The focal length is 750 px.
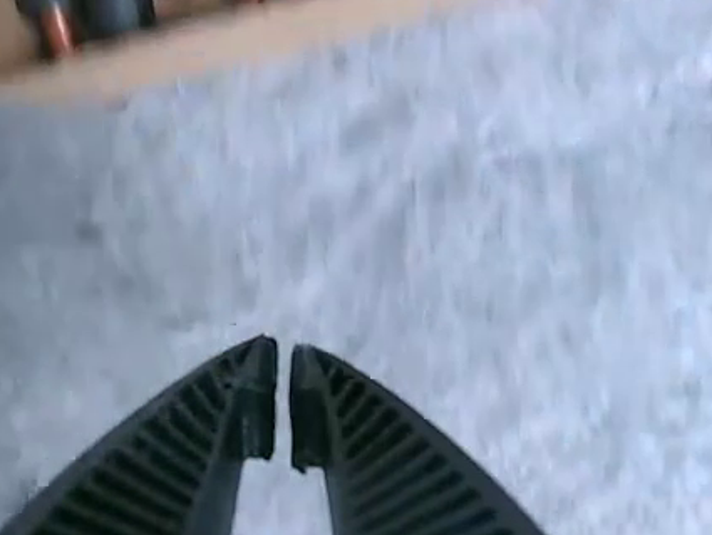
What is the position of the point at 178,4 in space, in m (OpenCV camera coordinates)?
(-0.051, -0.076, 0.212)

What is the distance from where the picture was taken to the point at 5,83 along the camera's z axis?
0.19 metres

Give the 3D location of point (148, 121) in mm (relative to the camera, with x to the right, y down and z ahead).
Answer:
(-60, -42, 215)

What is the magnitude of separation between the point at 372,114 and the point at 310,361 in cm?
10.5

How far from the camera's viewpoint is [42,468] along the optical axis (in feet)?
0.73

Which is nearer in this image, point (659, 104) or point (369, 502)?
point (369, 502)

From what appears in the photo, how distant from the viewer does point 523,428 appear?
213mm

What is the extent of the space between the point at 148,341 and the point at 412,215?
84 mm

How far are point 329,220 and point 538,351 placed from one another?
0.07 metres

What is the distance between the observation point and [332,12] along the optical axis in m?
0.19

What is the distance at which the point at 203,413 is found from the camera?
0.358 feet

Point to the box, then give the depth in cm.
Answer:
[285,24], 19.2 cm

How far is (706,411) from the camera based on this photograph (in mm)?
208

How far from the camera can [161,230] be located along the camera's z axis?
0.22 m

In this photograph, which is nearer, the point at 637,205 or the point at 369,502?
the point at 369,502

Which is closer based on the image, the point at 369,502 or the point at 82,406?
the point at 369,502

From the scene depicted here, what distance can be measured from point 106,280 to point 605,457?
148 millimetres

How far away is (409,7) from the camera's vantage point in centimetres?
19.8
